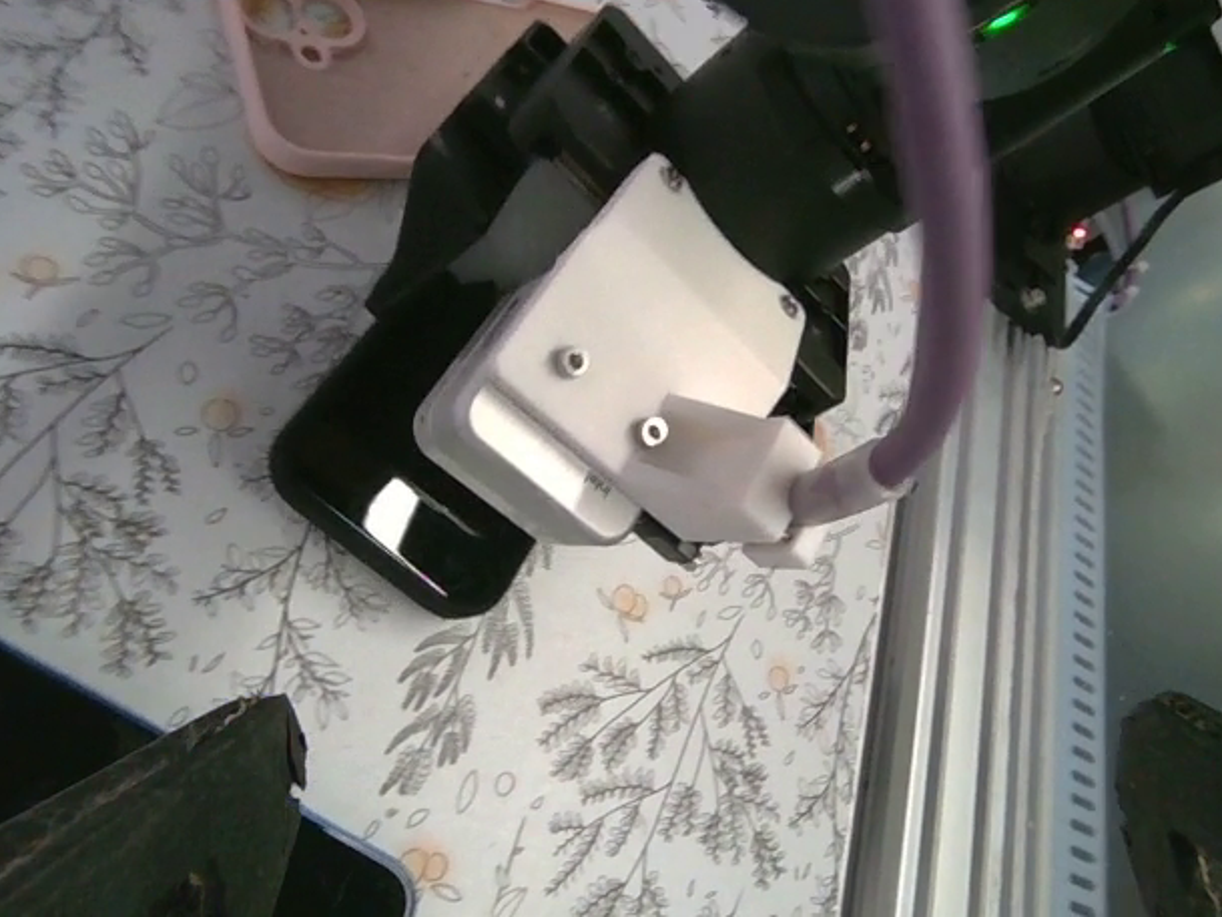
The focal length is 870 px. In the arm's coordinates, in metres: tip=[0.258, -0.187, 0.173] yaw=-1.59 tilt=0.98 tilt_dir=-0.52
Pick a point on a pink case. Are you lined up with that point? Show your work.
Pink case: pixel (364, 45)
Where the gripper would land if it went straight down: (338, 769)
Gap right in the image ≈ -0.024 m (as if seen from straight overhead; perspective puts the point's pixel right of the landing spot)
Gap up in the image ≈ 0.227 m
Image right, in the arm's axes = (cos(yaw), sin(yaw)) = (cos(-1.59), sin(-1.59)) = (-0.019, -1.000)
Image up, in the arm's axes = (-sin(yaw), cos(yaw)) = (1.000, -0.019)
Move = gap right × image right + gap up × image up = -0.024 × (-0.019, -1.000) + 0.227 × (1.000, -0.019) = (0.227, 0.020) m
Target = tip + move = (0.258, -0.187) + (0.227, 0.020) = (0.485, -0.167) m
Distance to move = √(0.227² + 0.020²) = 0.228 m
Lined up (within 0.02 m)? 0.228 ≥ 0.02, so no
